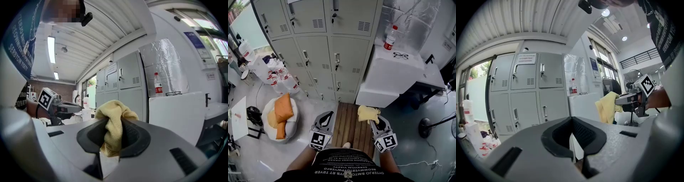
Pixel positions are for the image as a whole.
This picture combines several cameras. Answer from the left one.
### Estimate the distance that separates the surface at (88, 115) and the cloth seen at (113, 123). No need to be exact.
2.4 m

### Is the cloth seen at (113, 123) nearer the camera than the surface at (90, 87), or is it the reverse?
the cloth seen at (113, 123)

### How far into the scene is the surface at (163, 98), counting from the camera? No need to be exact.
0.3 m

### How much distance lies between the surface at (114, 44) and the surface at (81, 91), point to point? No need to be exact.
4.1 m

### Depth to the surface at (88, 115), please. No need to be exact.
2.0 m

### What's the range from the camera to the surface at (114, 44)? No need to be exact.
1.4 m

